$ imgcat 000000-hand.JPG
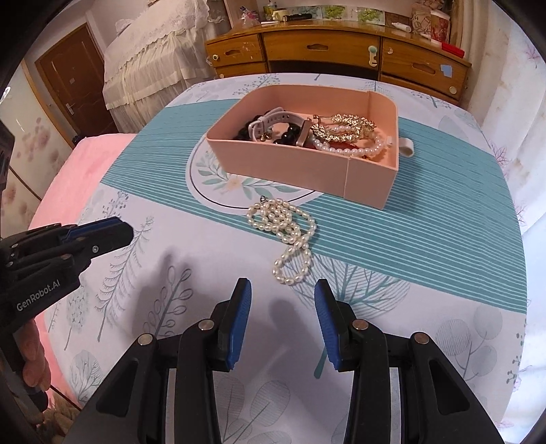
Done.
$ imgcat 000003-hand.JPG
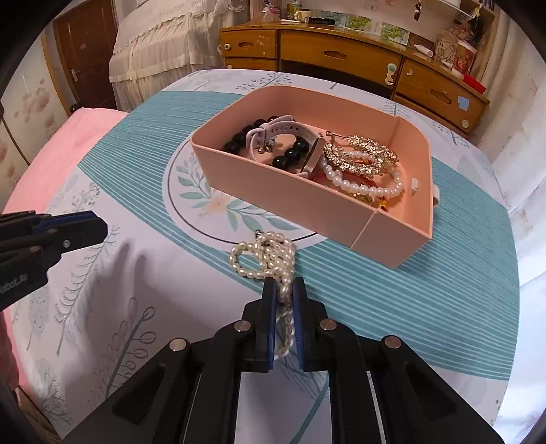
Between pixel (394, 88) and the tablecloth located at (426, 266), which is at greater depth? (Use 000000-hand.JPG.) Pixel (394, 88).
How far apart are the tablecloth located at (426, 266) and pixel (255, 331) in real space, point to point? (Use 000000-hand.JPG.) 141 millimetres.
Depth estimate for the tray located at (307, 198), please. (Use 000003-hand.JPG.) 124 millimetres.
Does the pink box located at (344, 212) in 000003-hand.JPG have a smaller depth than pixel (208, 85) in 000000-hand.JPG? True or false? True.
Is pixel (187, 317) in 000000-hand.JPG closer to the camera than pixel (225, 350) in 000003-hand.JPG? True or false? False.
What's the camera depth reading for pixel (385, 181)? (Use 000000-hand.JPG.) 137 millimetres.
